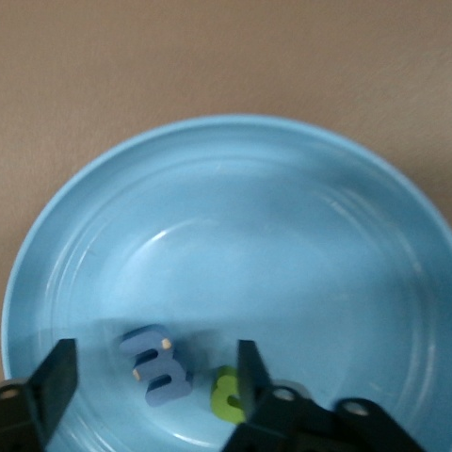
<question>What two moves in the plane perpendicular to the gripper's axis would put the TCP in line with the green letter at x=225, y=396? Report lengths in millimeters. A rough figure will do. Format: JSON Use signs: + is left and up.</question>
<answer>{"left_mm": -32, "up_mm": -15}</answer>
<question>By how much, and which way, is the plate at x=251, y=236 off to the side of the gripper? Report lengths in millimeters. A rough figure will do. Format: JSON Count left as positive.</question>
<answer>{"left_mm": -44}</answer>
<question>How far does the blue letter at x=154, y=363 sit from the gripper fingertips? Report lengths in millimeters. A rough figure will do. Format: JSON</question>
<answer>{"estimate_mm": 6}</answer>
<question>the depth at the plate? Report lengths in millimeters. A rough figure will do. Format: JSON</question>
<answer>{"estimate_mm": 167}</answer>
